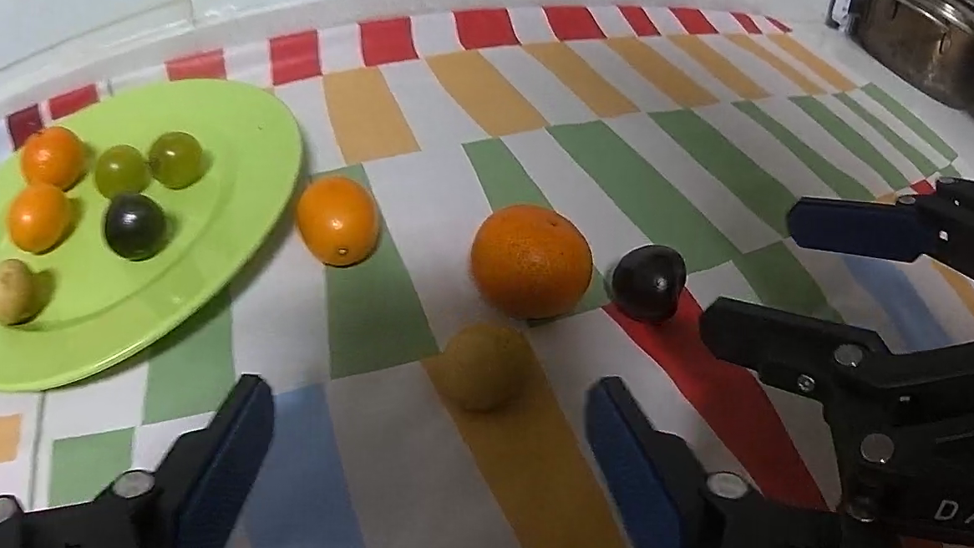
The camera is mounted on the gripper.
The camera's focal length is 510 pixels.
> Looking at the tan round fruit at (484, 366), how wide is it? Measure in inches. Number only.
1.2
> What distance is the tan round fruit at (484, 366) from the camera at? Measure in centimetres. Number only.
14.3
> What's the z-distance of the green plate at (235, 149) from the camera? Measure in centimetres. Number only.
24.1
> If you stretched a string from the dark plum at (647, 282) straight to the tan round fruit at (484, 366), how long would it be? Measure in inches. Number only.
2.6
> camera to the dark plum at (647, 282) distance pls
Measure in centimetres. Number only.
16.3
